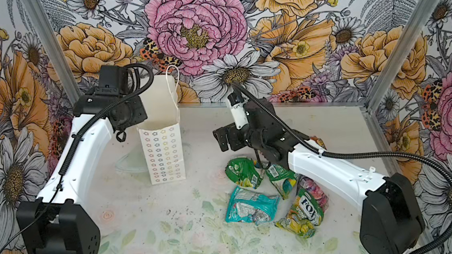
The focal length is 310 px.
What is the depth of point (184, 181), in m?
1.014
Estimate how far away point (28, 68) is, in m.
0.937
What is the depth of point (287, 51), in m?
1.090
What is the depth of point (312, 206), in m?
0.850
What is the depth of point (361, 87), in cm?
122.4
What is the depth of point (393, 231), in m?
0.484
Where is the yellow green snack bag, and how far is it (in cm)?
(310, 205), 85.0 cm
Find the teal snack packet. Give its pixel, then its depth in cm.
(244, 205), 90.0 cm
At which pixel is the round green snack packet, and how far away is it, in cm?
(241, 170), 97.1 cm
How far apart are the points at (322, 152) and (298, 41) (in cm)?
59.7
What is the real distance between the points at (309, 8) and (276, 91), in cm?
35.4
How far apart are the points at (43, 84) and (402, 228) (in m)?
1.070
